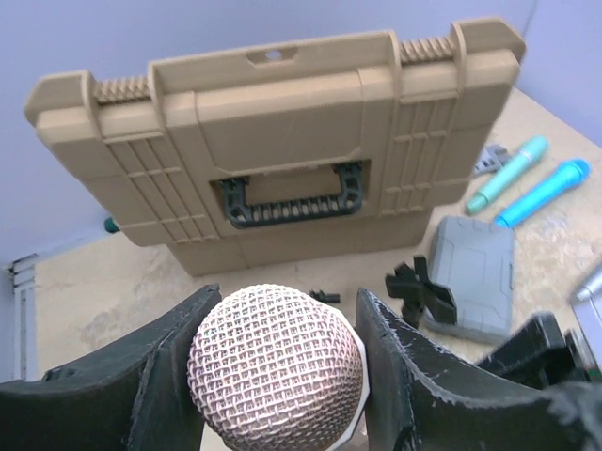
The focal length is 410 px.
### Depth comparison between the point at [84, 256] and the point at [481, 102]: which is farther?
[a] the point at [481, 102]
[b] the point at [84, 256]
b

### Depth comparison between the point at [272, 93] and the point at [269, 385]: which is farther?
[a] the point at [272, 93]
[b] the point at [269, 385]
a

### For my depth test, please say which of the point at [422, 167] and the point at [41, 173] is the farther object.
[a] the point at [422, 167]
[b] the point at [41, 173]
b

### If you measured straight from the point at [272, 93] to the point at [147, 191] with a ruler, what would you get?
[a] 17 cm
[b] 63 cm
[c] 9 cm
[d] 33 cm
a

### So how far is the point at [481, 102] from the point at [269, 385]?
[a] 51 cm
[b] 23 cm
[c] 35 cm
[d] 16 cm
c

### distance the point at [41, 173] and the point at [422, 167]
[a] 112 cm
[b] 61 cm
b

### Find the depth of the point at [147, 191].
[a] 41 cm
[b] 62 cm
a

